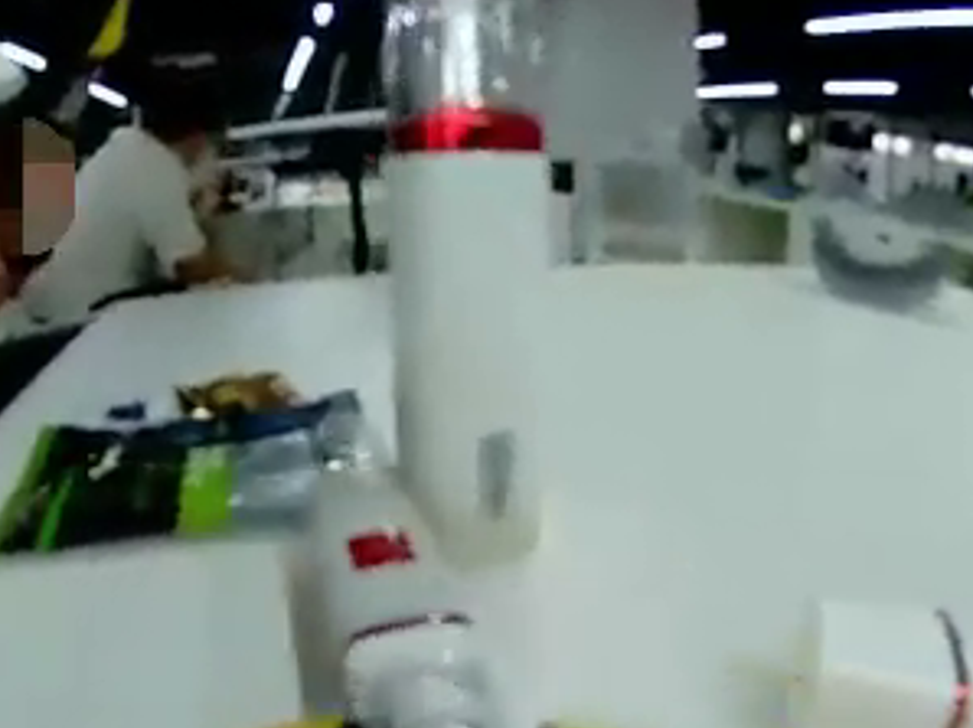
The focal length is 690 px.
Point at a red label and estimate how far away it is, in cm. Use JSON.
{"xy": [377, 546], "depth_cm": 15.7}
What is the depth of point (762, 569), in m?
0.200
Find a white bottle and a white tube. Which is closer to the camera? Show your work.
White bottle: pixel (465, 164), depth ≈ 15.8 cm
White tube: pixel (906, 693), depth ≈ 10.0 cm
Depths: 10.0 < 15.8
Answer: white tube
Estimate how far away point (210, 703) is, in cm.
15.1
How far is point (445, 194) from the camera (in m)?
0.161
